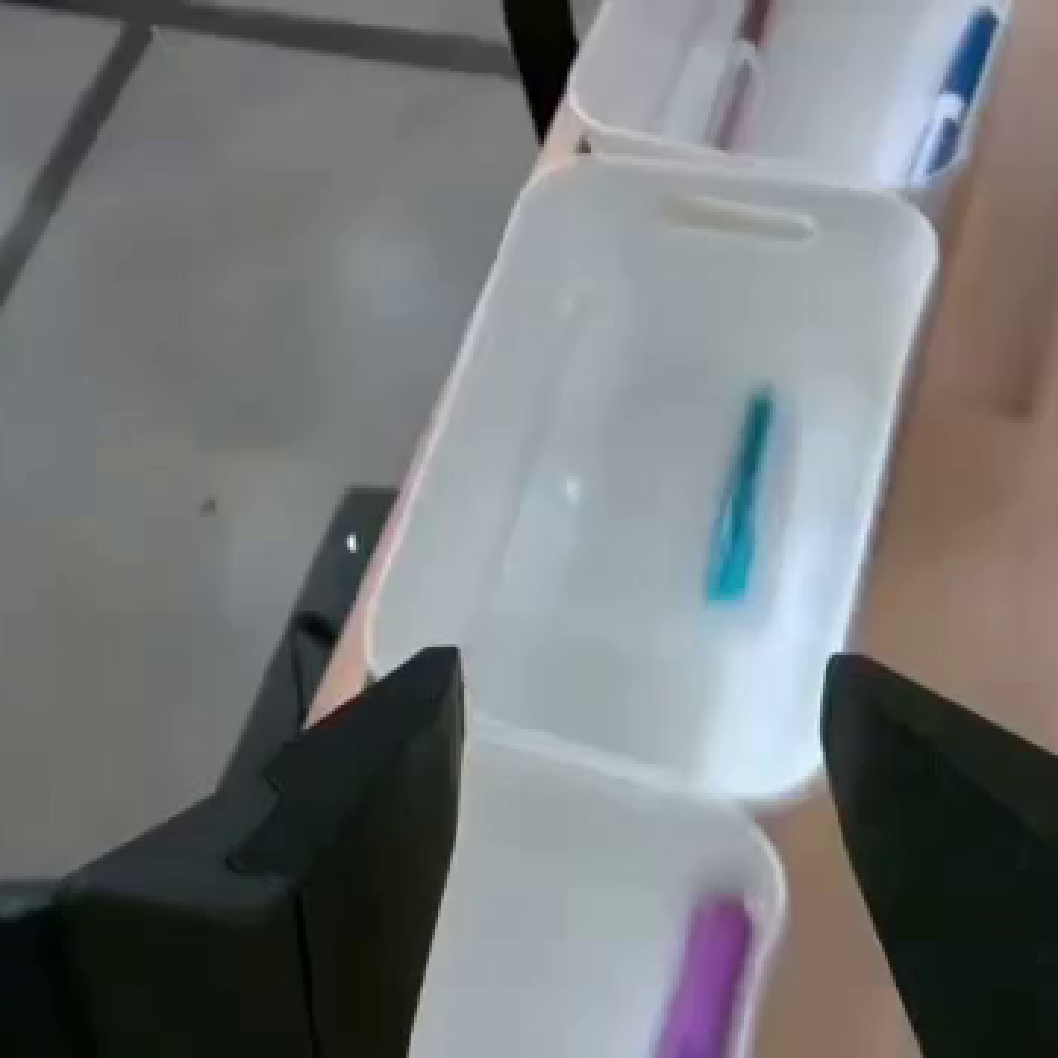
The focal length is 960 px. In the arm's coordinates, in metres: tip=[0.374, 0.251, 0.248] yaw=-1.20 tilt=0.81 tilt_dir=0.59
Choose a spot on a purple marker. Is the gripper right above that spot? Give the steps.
Purple marker: pixel (700, 974)
Where the gripper would land: (751, 864)
Error right in the image ~ -0.021 m
Error up in the image ~ -0.026 m
Image right, in the arm's axes = (cos(yaw), sin(yaw)) = (cos(-1.20), sin(-1.20)) = (0.362, -0.932)
Image up, in the arm's axes = (-sin(yaw), cos(yaw)) = (0.932, 0.362)
Move = error right * image right + error up * image up = -0.021 * (0.362, -0.932) + (-0.026) * (0.932, 0.362) = (-0.032, 0.010) m
Target = tip + move = (0.374, 0.251) + (-0.032, 0.010) = (0.342, 0.261) m
Distance to move = sqrt((-0.032)**2 + 0.010**2) = 0.034 m
Lined up (within 0.02 m)? 0.034 >= 0.02, so no
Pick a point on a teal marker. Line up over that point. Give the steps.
Teal marker: pixel (745, 498)
Where the gripper would land: (751, 864)
Error right in the image ~ 0.006 m
Error up in the image ~ 0.131 m
Image right, in the arm's axes = (cos(yaw), sin(yaw)) = (cos(-1.20), sin(-1.20)) = (0.362, -0.932)
Image up, in the arm's axes = (-sin(yaw), cos(yaw)) = (0.932, 0.362)
Move = error right * image right + error up * image up = 0.006 * (0.362, -0.932) + 0.131 * (0.932, 0.362) = (0.124, 0.042) m
Target = tip + move = (0.374, 0.251) + (0.124, 0.042) = (0.498, 0.293) m
Distance to move = sqrt(0.124**2 + 0.042**2) = 0.131 m
Lined up before the move (within 0.02 m)? 0.131 >= 0.02, so no
